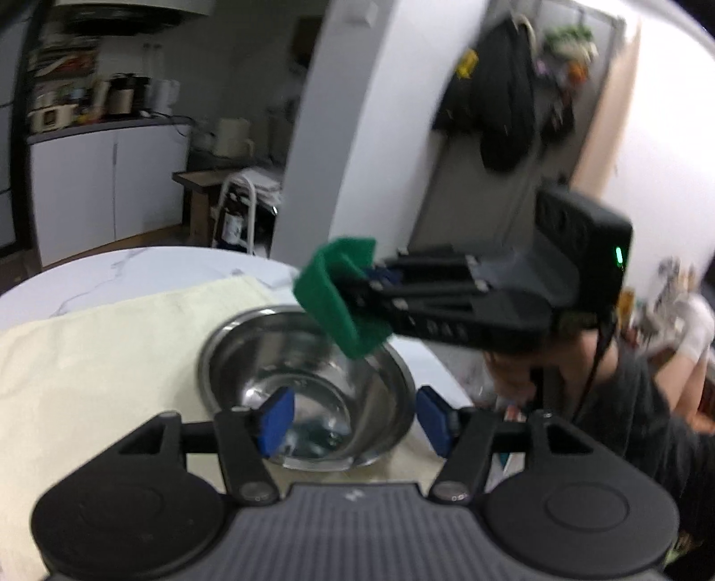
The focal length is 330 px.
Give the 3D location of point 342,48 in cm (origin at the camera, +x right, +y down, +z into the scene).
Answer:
(-4.1, -88.1, 82.2)

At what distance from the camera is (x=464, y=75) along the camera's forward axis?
3.891 ft

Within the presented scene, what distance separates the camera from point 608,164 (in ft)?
2.494

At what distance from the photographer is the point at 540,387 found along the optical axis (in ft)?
0.659

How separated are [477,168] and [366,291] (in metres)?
1.646

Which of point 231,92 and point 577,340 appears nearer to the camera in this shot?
point 577,340

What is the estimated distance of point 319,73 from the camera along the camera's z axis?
895 millimetres

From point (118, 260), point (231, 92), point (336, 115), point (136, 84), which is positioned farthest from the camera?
point (231, 92)

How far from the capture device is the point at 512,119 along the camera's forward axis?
3.946 feet

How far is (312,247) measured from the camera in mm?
1169

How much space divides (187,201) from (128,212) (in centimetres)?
42.8

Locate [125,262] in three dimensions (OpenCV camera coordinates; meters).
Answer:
(-0.277, -0.066, 0.327)

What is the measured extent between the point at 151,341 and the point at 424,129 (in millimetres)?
1430

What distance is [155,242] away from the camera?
5.622 feet

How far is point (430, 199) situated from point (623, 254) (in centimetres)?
170.1

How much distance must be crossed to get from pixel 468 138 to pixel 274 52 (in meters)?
1.406

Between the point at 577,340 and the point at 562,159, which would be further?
the point at 562,159

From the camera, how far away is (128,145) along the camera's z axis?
1.214m

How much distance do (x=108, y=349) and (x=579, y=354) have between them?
353 millimetres

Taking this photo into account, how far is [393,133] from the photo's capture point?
3.623ft

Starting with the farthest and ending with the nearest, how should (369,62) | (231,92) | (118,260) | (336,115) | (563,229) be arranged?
(231,92) > (336,115) > (369,62) > (118,260) > (563,229)

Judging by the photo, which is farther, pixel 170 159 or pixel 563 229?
pixel 170 159

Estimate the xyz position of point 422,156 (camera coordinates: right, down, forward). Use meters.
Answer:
(0.323, -0.758, 1.413)
